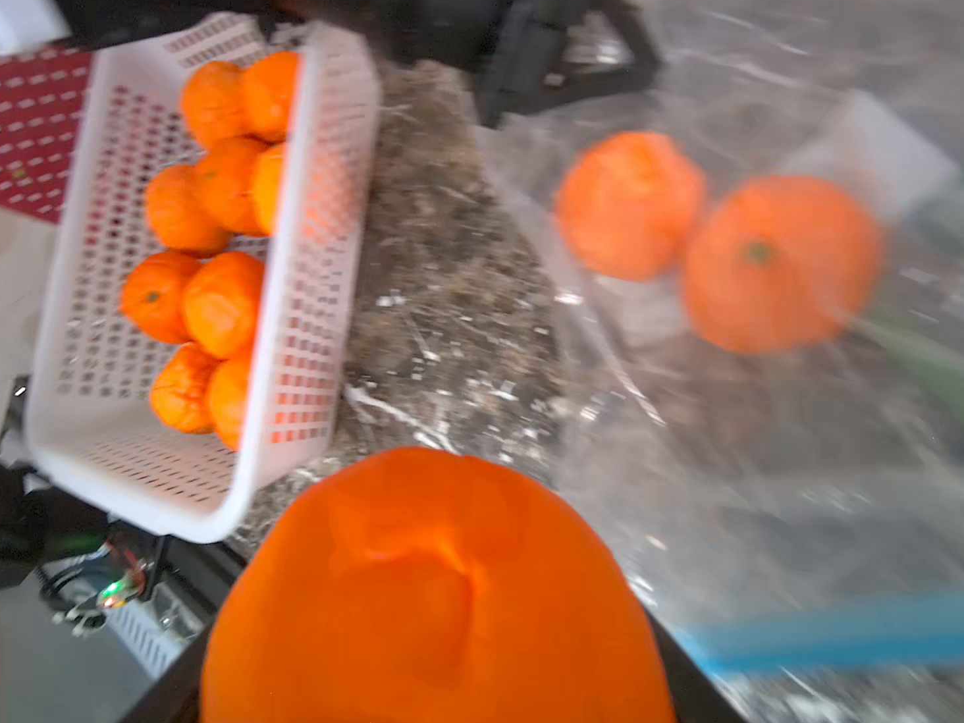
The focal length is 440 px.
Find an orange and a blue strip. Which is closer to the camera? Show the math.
Orange: pixel (633, 190), depth ≈ 20.5 cm
Blue strip: pixel (883, 623), depth ≈ 18.2 cm
Depths: 18.2 < 20.5
Answer: blue strip
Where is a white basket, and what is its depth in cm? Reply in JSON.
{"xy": [172, 481], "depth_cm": 29.0}
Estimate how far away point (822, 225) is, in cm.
18.0
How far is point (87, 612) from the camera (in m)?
0.425
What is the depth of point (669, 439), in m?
0.228
